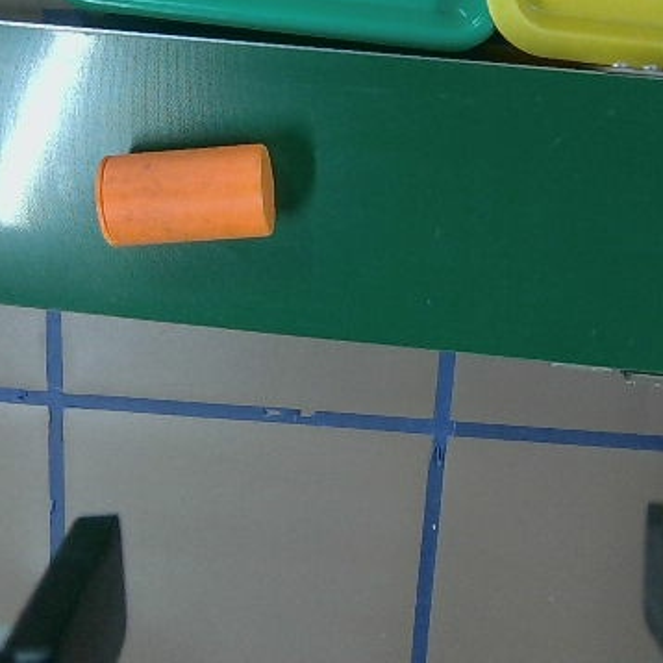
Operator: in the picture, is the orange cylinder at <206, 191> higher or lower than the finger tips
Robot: higher
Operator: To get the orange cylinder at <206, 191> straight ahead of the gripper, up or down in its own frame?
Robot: up
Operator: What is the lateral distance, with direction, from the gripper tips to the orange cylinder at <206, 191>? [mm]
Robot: 65 millimeters left
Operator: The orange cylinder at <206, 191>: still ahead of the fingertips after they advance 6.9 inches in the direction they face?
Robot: yes
